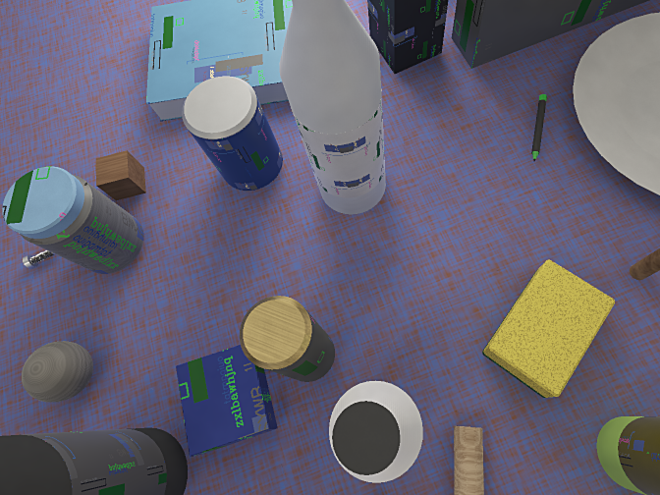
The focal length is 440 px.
The distance from the camera to the cube at pixel column 120, row 175 exceeds that to the ball at pixel column 57, row 371 by 3.5 inches.
Looking through the camera, pixel column 167, row 69 is about 21.9 inches away.
The bottle at pixel column 375, row 431 has a depth from the camera of 7.5 inches.
distance from pixel column 80, row 255 to the cube at pixel column 120, row 175 is roughly 4.2 inches
Straight-line distance, the bottle at pixel column 375, row 431 to the pen at pixel column 538, row 126: 16.8 inches.
The depth of the pen at pixel column 538, row 126 is 19.0 inches.
In terms of distance to the camera, between pixel column 617, row 455 and pixel column 80, row 255 the larger belongs to pixel column 80, row 255.
From the ball at pixel column 57, row 371 to pixel column 167, row 69 it is 14.3 inches.
